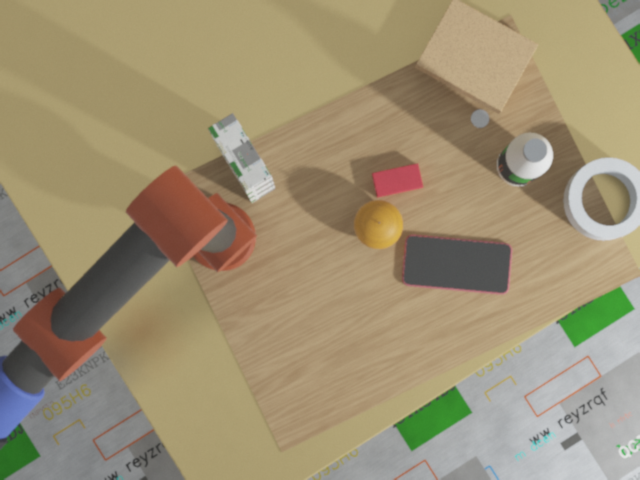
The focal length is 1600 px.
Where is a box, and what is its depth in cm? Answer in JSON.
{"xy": [476, 55], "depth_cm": 218.9}
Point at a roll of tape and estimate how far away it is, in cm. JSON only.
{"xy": [578, 211], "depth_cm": 215.9}
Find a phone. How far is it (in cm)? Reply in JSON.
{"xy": [457, 264], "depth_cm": 219.4}
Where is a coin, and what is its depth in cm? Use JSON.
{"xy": [480, 118], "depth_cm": 221.2}
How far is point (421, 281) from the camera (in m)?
2.193
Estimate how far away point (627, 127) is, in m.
2.216
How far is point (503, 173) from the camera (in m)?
2.169
